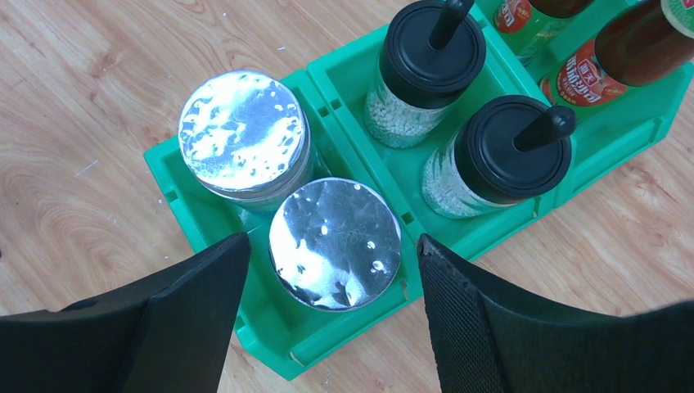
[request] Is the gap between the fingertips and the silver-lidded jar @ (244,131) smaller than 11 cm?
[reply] Yep
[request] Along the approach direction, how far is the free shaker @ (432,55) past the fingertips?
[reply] Approx. 12 cm
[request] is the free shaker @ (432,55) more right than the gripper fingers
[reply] Yep
